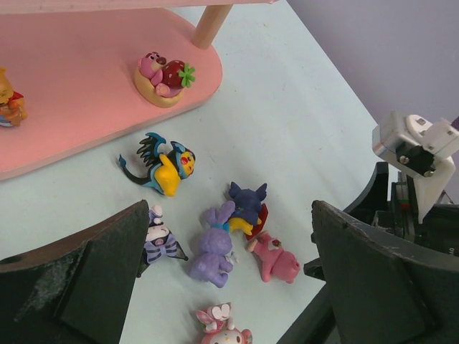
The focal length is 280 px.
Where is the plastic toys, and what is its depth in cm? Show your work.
Location: (216, 244)
Edge pixels: (208, 281), (228, 201)
Size in pixels = √((228 - 208)² + (281 - 201)²) = 82 px
Physical size ≈ 9.0 cm
Depth = focal length · physical size / size in pixels = 280 · 9.0 / 82 = 30.7 cm
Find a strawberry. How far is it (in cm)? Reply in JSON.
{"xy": [166, 78], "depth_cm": 30.8}
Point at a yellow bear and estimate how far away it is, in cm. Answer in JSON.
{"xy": [11, 104], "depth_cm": 22.7}
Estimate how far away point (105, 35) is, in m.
0.34
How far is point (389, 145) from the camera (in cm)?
19.6
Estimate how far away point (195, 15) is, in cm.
50.0
